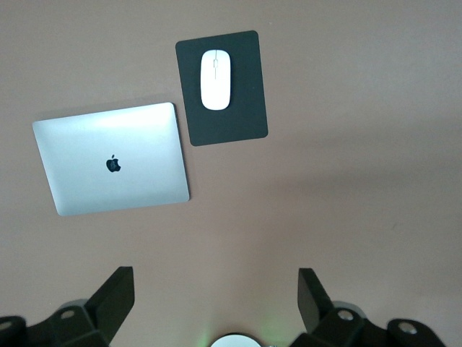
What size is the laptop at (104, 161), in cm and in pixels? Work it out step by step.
True size ≈ 30.4 cm
Edges: (45, 170), (181, 151)
Size in the image = √((181 - 45)² + (170 - 151)²) = 137 px
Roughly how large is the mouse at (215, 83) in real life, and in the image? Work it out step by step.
True size ≈ 11.4 cm
Edges: (215, 49), (215, 110)
Size in the image = 110 - 49 = 61 px
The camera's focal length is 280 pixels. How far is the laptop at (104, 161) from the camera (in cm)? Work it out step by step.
Depth = focal length · true size / size in the image = 280 · 30.4 / 137 = 62.1 cm
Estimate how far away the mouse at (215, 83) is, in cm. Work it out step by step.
Depth = focal length · true size / size in the image = 280 · 11.4 / 61 = 52.3 cm
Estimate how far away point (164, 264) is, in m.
0.659
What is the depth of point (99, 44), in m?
0.551
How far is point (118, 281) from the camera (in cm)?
13.1
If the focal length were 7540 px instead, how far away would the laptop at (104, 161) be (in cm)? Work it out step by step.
Depth = focal length · true size / size in the image = 7540 · 30.4 / 137 = 1673.1 cm
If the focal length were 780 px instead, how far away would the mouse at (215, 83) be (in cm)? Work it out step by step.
Depth = focal length · true size / size in the image = 780 · 11.4 / 61 = 145.8 cm
